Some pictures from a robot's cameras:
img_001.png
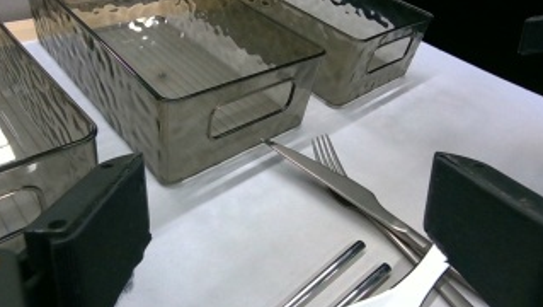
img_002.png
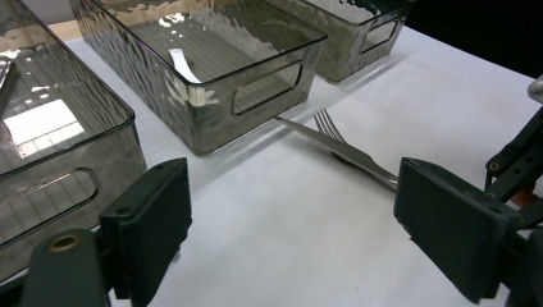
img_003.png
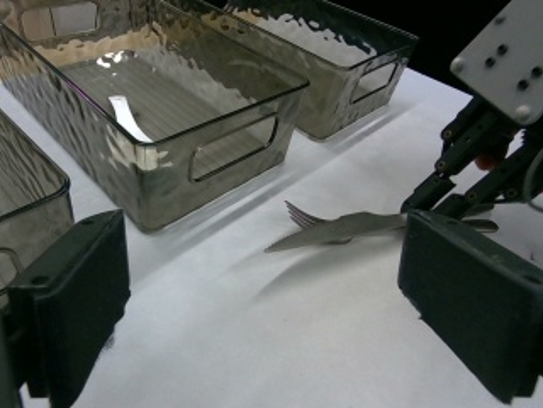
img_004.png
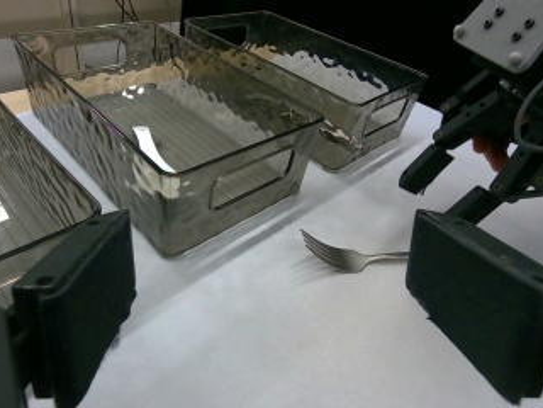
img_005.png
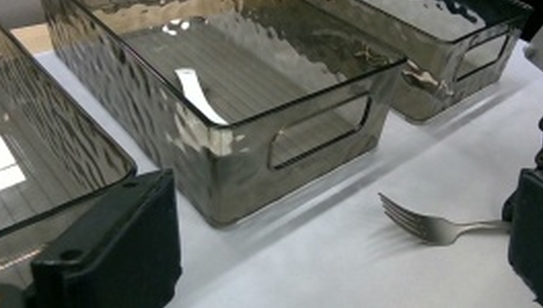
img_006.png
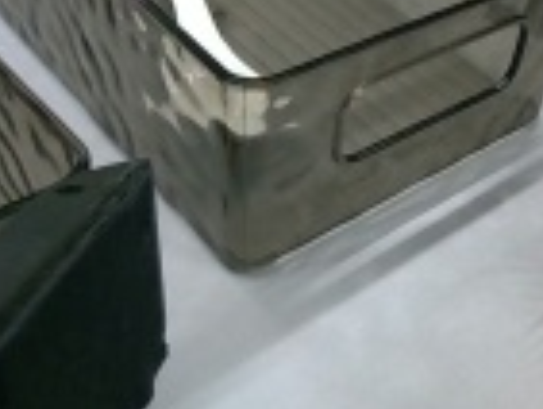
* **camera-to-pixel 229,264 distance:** 27 cm
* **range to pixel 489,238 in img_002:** 6 cm
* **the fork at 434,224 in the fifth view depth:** 27 cm
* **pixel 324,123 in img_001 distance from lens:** 36 cm
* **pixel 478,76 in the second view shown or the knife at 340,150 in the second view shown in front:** The knife at 340,150 in the second view shown
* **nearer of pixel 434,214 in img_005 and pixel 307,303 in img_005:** Pixel 307,303 in img_005
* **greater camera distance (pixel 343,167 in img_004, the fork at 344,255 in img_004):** Pixel 343,167 in img_004
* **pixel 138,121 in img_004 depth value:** 39 cm
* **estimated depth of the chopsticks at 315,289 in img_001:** 23 cm
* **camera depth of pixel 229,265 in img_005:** 25 cm
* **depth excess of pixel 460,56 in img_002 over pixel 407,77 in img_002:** 6 cm
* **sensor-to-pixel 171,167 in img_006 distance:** 28 cm
